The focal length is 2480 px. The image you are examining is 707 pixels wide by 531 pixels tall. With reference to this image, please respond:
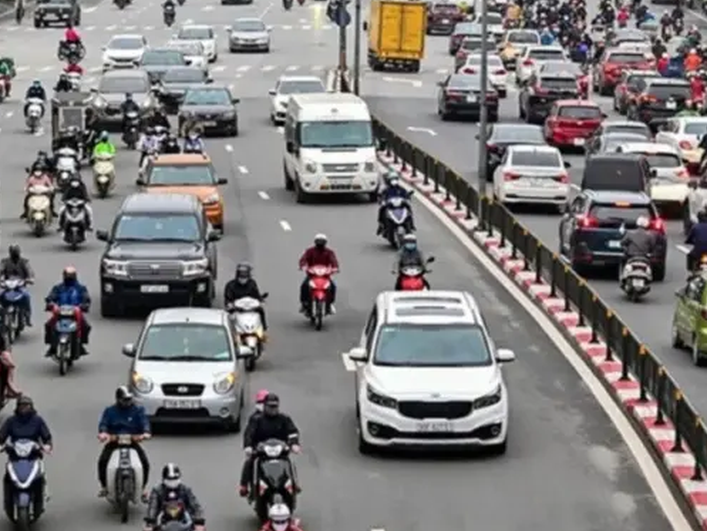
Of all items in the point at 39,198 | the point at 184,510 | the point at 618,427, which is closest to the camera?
the point at 184,510

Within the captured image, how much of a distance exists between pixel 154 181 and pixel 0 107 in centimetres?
2955

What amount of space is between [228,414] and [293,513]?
3.75 m

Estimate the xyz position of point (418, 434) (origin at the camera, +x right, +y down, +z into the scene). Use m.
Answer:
(0.71, 1.85, 27.05)

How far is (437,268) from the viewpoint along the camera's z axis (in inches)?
1687

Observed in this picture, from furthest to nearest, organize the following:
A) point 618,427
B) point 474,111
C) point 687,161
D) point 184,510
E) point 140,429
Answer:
1. point 474,111
2. point 687,161
3. point 618,427
4. point 140,429
5. point 184,510

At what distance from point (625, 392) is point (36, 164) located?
1946 centimetres

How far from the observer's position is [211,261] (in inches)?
1482

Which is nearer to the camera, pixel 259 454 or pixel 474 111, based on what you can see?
pixel 259 454

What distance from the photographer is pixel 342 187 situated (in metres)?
52.2

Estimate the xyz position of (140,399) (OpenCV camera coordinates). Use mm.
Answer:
(-2422, 1518, 28097)

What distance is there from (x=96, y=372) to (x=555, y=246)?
49.3ft

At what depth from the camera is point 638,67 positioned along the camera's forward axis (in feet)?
262

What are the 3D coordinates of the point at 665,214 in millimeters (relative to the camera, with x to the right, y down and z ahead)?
(6384, -1050, 50788)

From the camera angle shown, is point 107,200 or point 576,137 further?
point 576,137

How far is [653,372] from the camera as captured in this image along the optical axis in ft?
95.3

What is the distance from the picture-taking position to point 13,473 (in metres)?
23.8

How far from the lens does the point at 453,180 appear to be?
5192cm

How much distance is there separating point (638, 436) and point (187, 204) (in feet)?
38.4

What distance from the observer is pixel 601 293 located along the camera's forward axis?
4068 centimetres

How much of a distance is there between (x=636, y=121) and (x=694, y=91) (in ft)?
12.6

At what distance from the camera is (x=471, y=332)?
92.8 feet

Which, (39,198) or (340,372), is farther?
(39,198)
